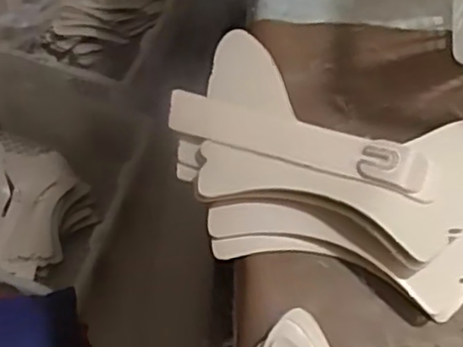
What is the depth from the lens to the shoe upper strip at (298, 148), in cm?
43.0
